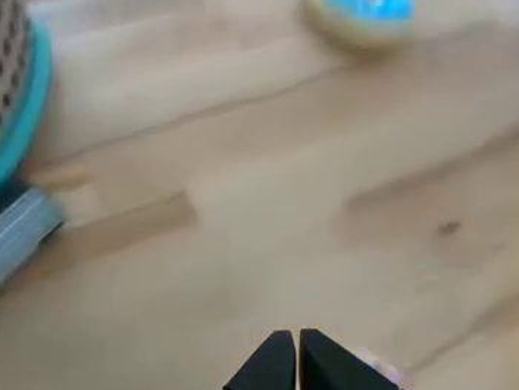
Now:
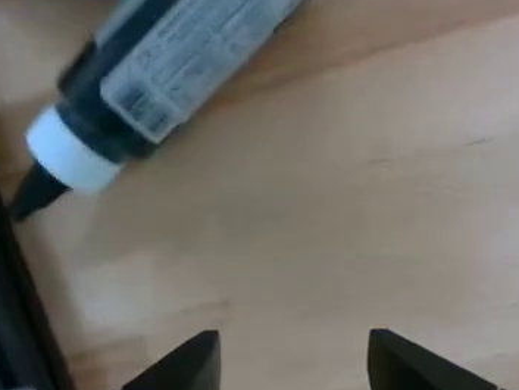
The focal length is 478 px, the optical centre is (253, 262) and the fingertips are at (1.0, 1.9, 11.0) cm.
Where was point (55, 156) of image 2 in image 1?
out of view
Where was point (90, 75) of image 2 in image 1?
out of view
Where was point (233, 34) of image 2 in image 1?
[13, 245]
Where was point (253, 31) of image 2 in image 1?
[26, 244]
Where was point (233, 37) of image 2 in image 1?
[13, 247]
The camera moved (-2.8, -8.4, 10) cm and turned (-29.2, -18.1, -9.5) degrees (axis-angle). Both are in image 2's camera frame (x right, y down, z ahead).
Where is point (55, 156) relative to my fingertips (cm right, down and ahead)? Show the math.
In image 1: out of view, so can't triangulate
Depth by eye ≈ 13.3 cm
Right of the camera = (x - centre x) × depth / focal length = (55 - 253) × 13.3 / 478 = -5.5 cm
Down from the camera = (y - centre y) × depth / focal length = (156 - 262) × 13.3 / 478 = -2.9 cm
From the fingertips = (right, down, depth) - fingertips = (-5.5, -2.9, 13.3) - (1.0, 1.9, 11.0) = (-6.5, -4.8, 2.3) cm
Between the fingers? no
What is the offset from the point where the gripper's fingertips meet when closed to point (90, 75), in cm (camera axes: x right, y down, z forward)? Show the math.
In image 1: out of view, so can't triangulate
Depth by eye ≈ 12.7 cm
Right of the camera = (x - centre x) × depth / focal length = (90 - 253) × 12.7 / 478 = -4.3 cm
Down from the camera = (y - centre y) × depth / focal length = (75 - 262) × 12.7 / 478 = -5.0 cm
From the fingertips = (right, down, depth) - fingertips = (-4.3, -5.0, 12.7) - (1.0, 1.9, 11.0) = (-5.3, -6.9, 1.7) cm
Between the fingers? no
